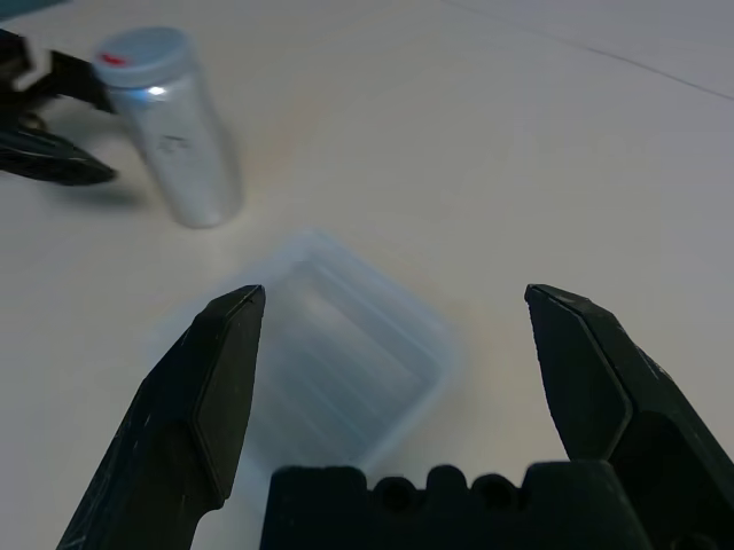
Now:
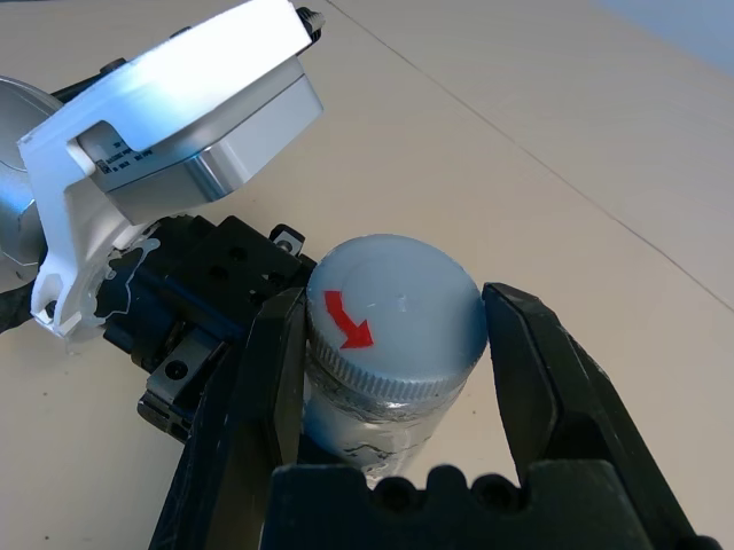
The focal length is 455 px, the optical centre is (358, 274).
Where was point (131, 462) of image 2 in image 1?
[145, 292]
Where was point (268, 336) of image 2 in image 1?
on the gripper
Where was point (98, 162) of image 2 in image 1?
out of view
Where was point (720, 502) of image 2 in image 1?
[696, 241]
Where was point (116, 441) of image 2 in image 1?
[132, 282]
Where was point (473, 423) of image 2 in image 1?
[441, 223]
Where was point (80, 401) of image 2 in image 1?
[102, 262]
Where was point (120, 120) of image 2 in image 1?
out of view
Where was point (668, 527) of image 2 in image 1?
on the gripper
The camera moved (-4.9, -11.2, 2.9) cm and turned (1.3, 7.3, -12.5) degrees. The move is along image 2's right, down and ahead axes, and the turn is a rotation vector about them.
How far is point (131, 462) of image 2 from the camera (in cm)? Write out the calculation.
Same point in image 1: (145, 292)
Lens distortion: small
Corrected for the turn = (145, 292) rotated by (-1.3, -7.3, 12.5) degrees = (70, 247)
Disparity in y = 247 - 462 = -215 px
Pixels from centre = 247 - 274 = -27 px
Depth = (focal length * move down - pixels from centre * move ahead) / disparity = (455 * (-11.2) - (-27) * 2.9) / (-215) = (-5096 - (-78.3)) / (-215) = -5017.7 / (-215) = 23.3 cm
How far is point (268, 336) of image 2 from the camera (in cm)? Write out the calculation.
Same point in image 1: it moves with the camera, so can't triangulate
Depth ≈ 9.7 cm
